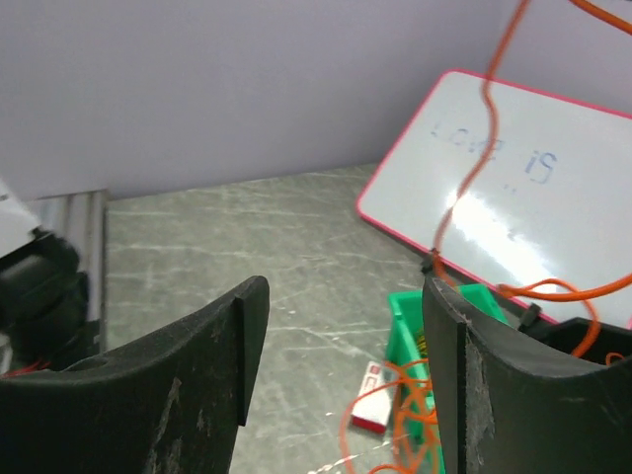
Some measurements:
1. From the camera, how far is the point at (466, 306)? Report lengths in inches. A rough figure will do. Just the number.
4
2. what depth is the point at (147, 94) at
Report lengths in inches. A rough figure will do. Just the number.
26
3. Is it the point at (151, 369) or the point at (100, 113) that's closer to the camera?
point at (151, 369)
